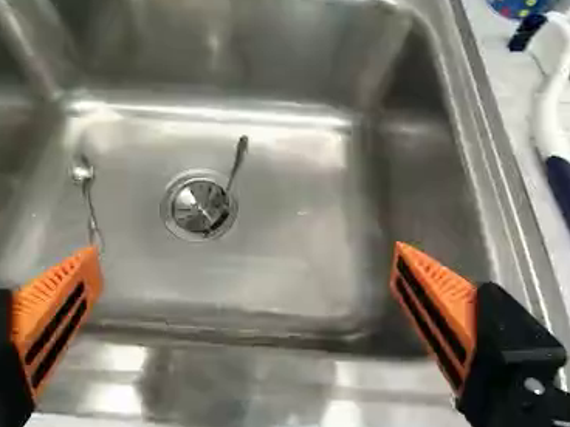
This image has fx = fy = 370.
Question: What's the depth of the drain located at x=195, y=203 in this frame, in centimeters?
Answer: 53.7

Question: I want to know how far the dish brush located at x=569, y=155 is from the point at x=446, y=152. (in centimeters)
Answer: 9.5

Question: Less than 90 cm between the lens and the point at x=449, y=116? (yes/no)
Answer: yes

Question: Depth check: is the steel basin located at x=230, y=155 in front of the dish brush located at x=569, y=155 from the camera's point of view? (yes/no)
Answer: no

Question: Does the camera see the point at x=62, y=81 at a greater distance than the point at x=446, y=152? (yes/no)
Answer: yes

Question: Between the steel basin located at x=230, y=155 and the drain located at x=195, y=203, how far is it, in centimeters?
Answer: 9.4

